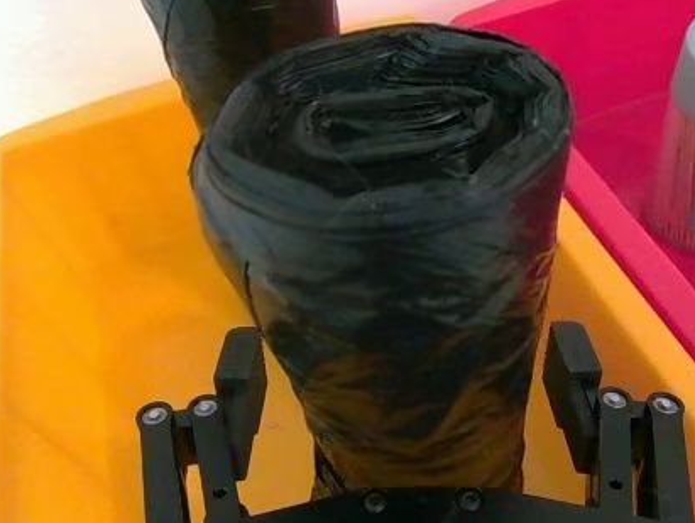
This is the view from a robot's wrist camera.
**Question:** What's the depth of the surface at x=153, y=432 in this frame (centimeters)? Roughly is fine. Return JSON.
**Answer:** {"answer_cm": 15}

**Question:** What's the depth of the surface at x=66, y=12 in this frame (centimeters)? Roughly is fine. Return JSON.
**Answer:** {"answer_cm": 26}

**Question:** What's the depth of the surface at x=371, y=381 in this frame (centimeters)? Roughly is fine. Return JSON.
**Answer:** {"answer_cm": 10}

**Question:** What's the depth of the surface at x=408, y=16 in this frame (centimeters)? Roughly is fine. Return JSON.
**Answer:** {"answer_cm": 29}

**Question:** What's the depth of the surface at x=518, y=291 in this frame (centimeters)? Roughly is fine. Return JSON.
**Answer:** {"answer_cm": 9}

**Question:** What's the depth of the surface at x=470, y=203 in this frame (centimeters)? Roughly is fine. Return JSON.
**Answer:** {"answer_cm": 7}

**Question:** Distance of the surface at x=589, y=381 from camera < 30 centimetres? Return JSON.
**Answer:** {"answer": true}

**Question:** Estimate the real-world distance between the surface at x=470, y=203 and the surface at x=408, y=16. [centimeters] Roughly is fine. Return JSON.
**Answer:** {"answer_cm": 24}

